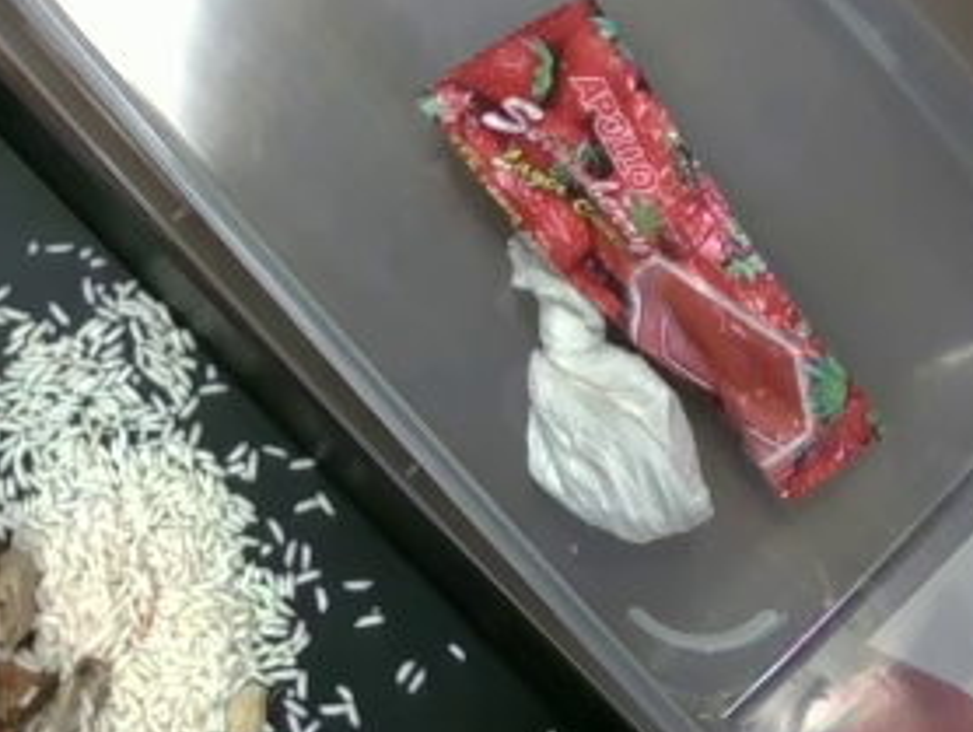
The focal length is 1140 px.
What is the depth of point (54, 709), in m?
0.253
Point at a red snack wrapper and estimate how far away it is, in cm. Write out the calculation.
Position in the image: (547, 110)
Edge pixels: (500, 43), (833, 472)
Size in the image = sqrt((833 - 500)**2 + (472 - 43)**2) = 543 px
Real size ~ 13.4 cm
Depth = focal length * real size / size in the image = 1140 * 13.4 / 543 = 28.1 cm
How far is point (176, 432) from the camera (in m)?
0.272
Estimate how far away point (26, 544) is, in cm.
26.1
